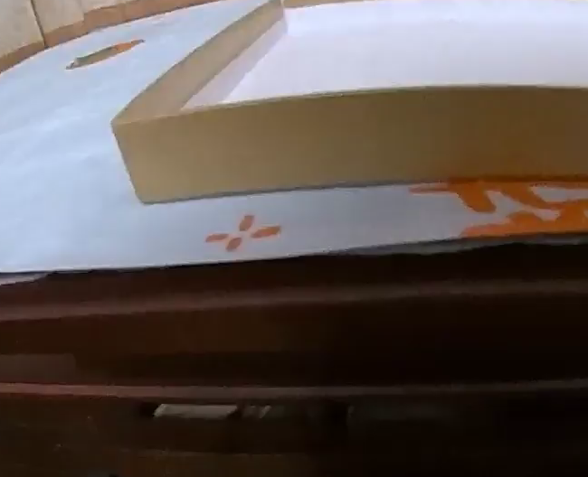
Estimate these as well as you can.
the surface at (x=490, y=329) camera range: 10.5 centimeters
